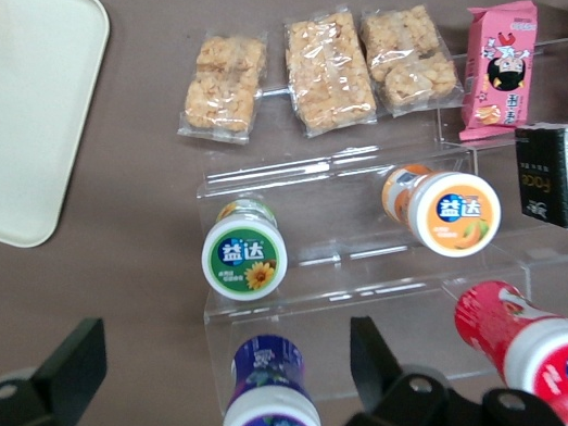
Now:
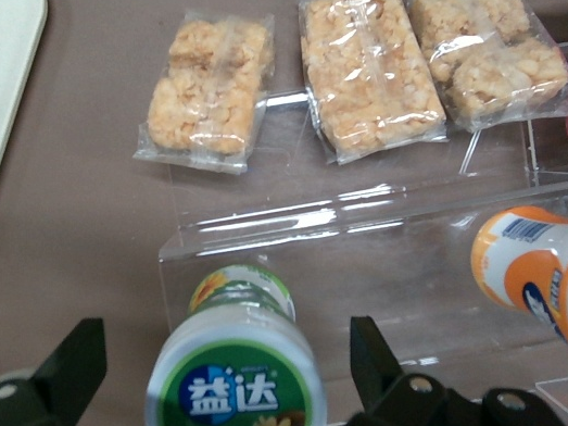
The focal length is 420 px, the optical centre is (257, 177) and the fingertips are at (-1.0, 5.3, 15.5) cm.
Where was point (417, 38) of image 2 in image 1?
[363, 51]
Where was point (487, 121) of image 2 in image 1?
[404, 109]
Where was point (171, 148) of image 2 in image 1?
[200, 127]
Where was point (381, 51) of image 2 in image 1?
[338, 62]
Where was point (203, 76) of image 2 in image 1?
[220, 79]
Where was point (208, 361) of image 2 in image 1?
[231, 236]
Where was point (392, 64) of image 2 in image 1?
[344, 71]
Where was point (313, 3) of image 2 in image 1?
[294, 26]
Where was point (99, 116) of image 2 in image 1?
[147, 103]
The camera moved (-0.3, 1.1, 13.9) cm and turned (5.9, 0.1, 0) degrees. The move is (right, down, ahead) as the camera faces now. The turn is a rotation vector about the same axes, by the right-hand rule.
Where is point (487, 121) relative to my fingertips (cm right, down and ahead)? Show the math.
In image 1: (404, 109)
Lens distortion: small
Without the rotation = (404, 109) rotated by (-5.9, -0.1, 0) degrees = (402, 153)
Parallax in x = 402 - 487 = -85 px
Pixels from centre = 402 - 257 = 145 px
Depth = (focal length * move right - pixels from centre * move ahead) / parallax = (420 * (-0.3) - 145 * 13.9) / (-85) = (-126 - 2015.5) / (-85) = -2141.5 / (-85) = 25.2 cm
Right of the camera = (x - centre x) * depth / focal length = (487 - 257) * 25.2 / 420 = 13.8 cm
Down from the camera = (y - centre y) * depth / focal length = (121 - 177) * 25.2 / 420 = -3.4 cm
Offset = (right, down, depth) - fingertips = (13.8, -3.4, 25.2) - (-1.0, 5.3, 15.5) = (14.8, -8.7, 9.7) cm
Would closing now pinch that exact spot? no
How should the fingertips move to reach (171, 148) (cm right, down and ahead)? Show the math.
In image 1: (200, 127)
Lens distortion: small
Without the rotation = (200, 127) rotated by (-5.9, -0.1, 0) degrees = (200, 170)
Parallax in x = 200 - 171 = 29 px
Pixels from centre = 200 - 257 = -57 px
Depth = (focal length * move right - pixels from centre * move ahead) / parallax = (420 * (-0.3) - (-57) * 13.9) / 29 = (-126 - (-792.3)) / 29 = 666.3 / 29 = 23.0 cm
Right of the camera = (x - centre x) * depth / focal length = (171 - 257) * 23.0 / 420 = -4.7 cm
Down from the camera = (y - centre y) * depth / focal length = (148 - 177) * 23.0 / 420 = -1.6 cm
Offset = (right, down, depth) - fingertips = (-4.7, -1.6, 23.0) - (-1.0, 5.3, 15.5) = (-3.7, -6.9, 7.5) cm
Would closing now pinch that exact spot? no
